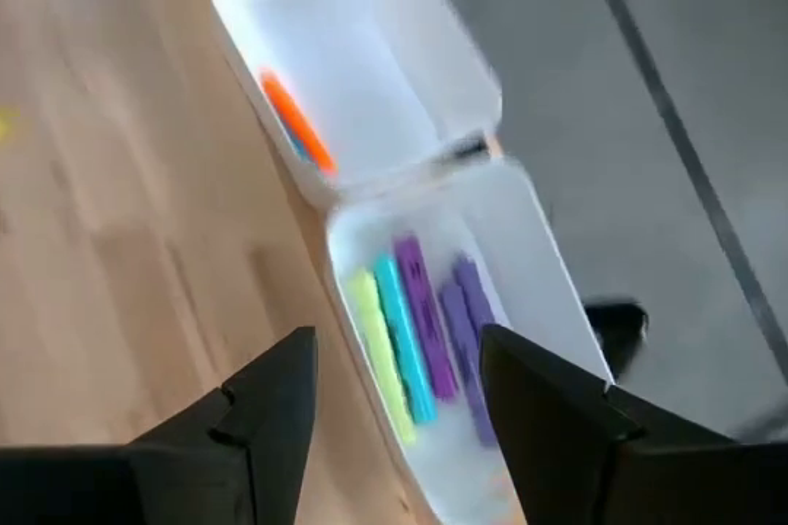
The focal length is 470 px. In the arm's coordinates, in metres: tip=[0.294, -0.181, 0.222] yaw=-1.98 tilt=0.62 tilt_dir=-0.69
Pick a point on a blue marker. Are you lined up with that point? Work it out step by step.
Blue marker: at (413, 371)
Spot straight below the gripper: (306, 366)
Gap right in the picture ≈ 0.072 m
Gap up in the picture ≈ -0.003 m
Picture right, in the arm's axes = (cos(yaw), sin(yaw)) = (cos(-1.98), sin(-1.98)) = (-0.398, -0.917)
Picture up, in the arm's axes = (-sin(yaw), cos(yaw)) = (0.917, -0.398)
Move = gap right × picture right + gap up × picture up = 0.072 × (-0.398, -0.917) + (-0.003) × (0.917, -0.398) = (-0.031, -0.065) m
New position = tip + move = (0.294, -0.181) + (-0.031, -0.065) = (0.263, -0.246) m
Distance to move = √((-0.031)² + (-0.065)²) = 0.072 m
Lined up (within 0.02 m)? 0.072 ≥ 0.02, so no
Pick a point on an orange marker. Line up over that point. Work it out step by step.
Orange marker: at (302, 131)
Spot straight below the gripper: (306, 366)
Gap right in the picture ≈ -0.009 m
Gap up in the picture ≈ 0.167 m
Picture right, in the arm's axes = (cos(yaw), sin(yaw)) = (cos(-1.98), sin(-1.98)) = (-0.398, -0.917)
Picture up, in the arm's axes = (-sin(yaw), cos(yaw)) = (0.917, -0.398)
Move = gap right × picture right + gap up × picture up = -0.009 × (-0.398, -0.917) + 0.167 × (0.917, -0.398) = (0.157, -0.058) m
New position = tip + move = (0.294, -0.181) + (0.157, -0.058) = (0.451, -0.239) m
Distance to move = √(0.157² + (-0.058)²) = 0.167 m
Lined up before the move (within 0.02 m)? 0.167 ≥ 0.02, so no
